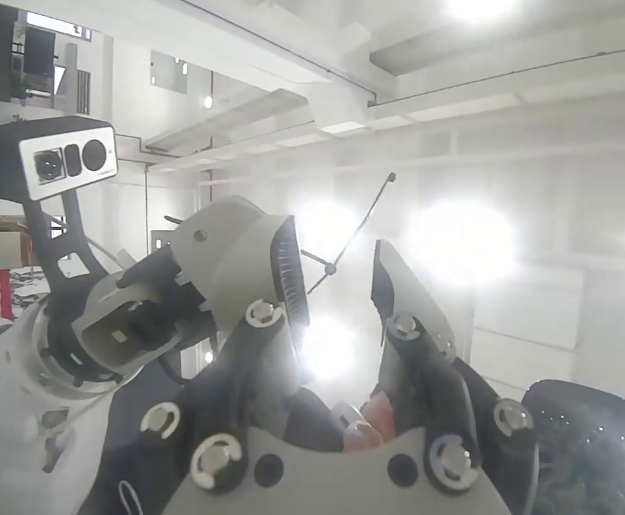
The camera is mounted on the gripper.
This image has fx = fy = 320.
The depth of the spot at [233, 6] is 382.6 cm.
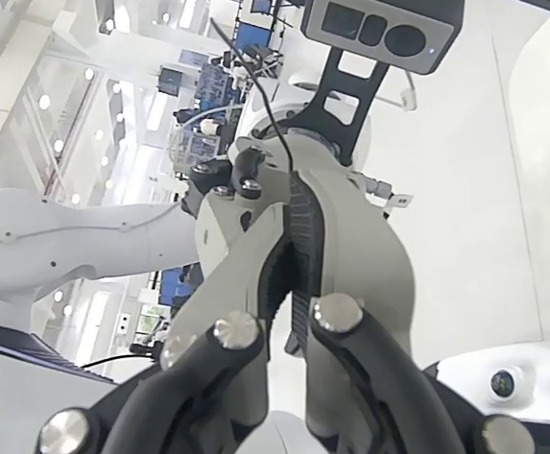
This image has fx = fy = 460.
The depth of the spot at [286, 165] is 21.3 cm.
